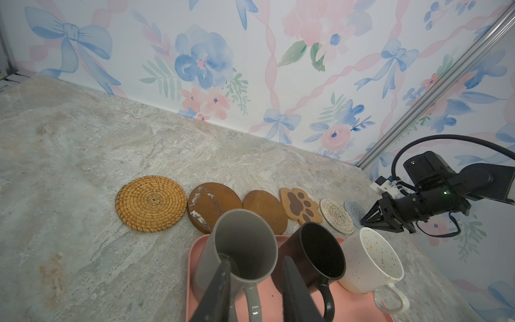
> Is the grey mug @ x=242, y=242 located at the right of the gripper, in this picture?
No.
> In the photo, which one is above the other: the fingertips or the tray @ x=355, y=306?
In the photo, the fingertips are above the tray @ x=355, y=306.
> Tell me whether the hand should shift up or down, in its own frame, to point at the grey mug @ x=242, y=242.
To aim directly at the grey mug @ x=242, y=242, the end effector must shift, in its own frame, down.
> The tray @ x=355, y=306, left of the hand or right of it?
Right, that's it.
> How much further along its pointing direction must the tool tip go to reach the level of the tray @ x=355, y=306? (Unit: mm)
Around 130 mm to go.
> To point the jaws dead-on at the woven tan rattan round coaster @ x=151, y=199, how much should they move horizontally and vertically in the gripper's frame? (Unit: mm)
The gripper should go 172 mm left and 99 mm down.
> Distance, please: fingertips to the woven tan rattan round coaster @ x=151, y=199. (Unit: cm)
My estimate: 27.6 cm.
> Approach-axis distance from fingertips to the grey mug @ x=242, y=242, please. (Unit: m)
Close to 0.129 m.
